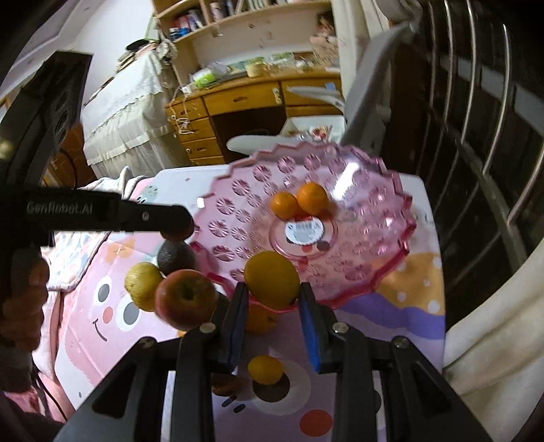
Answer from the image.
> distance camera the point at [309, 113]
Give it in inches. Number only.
37.1
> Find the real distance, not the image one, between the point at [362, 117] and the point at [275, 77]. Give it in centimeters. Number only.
73.6
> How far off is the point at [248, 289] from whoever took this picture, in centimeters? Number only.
11.6
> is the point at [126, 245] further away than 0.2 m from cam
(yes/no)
yes
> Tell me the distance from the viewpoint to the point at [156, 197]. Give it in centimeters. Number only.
44.8
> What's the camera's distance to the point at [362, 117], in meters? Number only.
0.378
